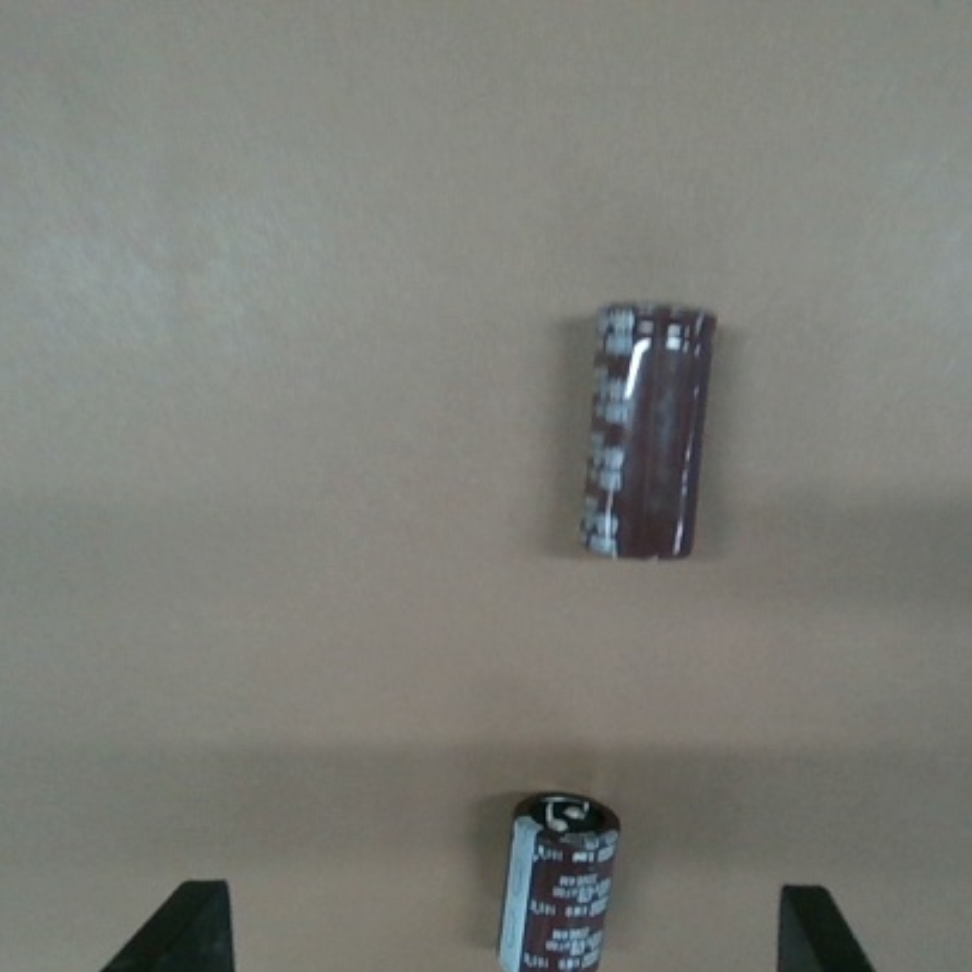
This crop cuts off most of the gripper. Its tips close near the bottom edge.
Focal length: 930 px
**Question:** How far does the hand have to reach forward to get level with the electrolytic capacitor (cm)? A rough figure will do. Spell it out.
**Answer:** eight centimetres

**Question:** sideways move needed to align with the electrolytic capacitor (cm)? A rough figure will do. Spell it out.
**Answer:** right one centimetre

